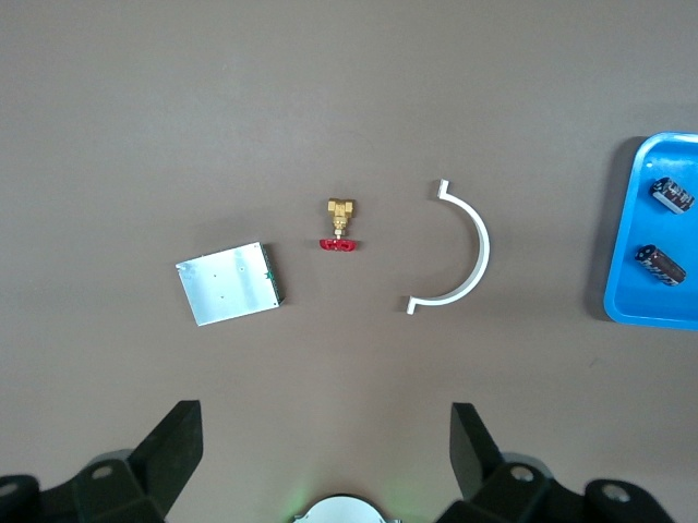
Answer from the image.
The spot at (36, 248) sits 0.654m from the camera.
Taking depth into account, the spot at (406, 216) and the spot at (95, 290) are 0.500m apart.
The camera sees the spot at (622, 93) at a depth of 0.561m.
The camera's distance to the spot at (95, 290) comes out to 0.664m.
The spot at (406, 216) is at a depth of 0.613m.
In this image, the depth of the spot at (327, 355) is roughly 0.666m.
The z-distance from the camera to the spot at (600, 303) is 0.624m.
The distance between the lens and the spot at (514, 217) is 0.604m.
